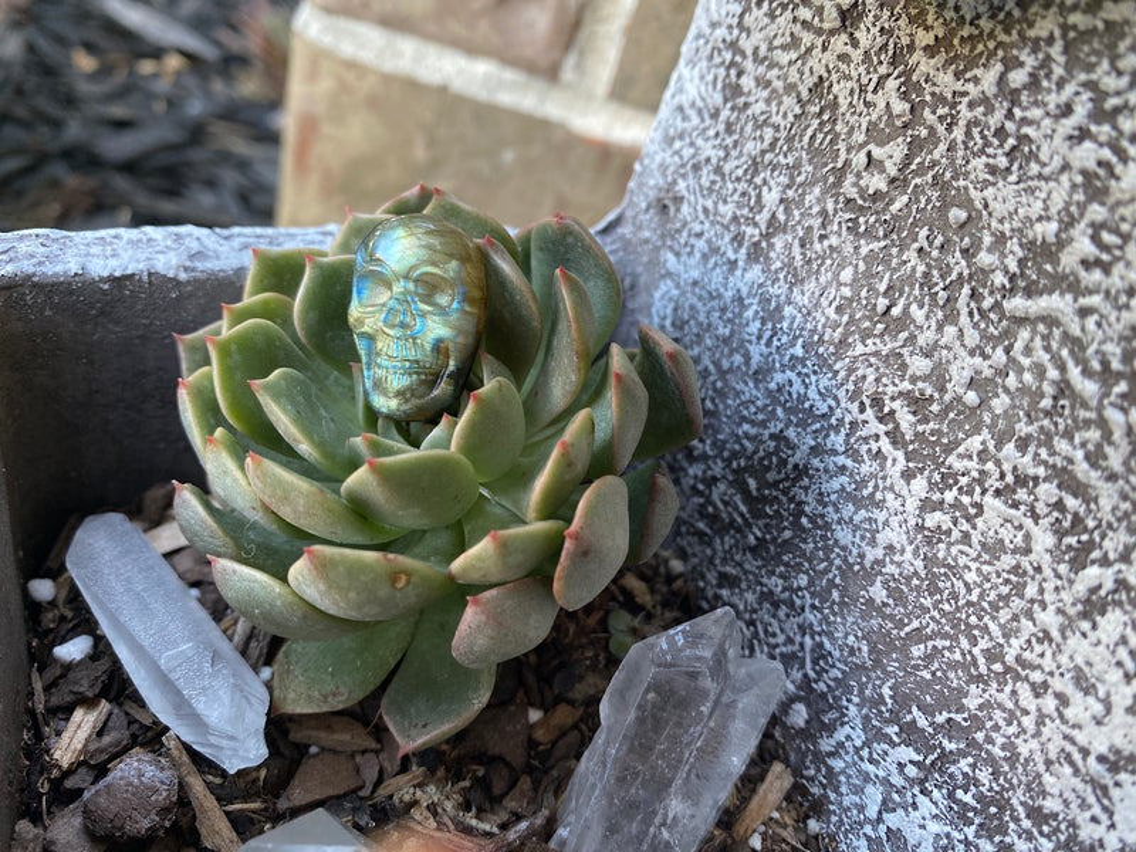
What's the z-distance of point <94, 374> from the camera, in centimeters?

28 cm

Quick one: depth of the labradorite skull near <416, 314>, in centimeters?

24 cm

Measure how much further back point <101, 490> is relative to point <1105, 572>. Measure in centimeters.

8 cm

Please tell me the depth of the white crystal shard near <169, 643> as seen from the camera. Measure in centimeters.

26 cm

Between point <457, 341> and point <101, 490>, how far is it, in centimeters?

9 cm

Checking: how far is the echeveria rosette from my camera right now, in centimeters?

23 cm

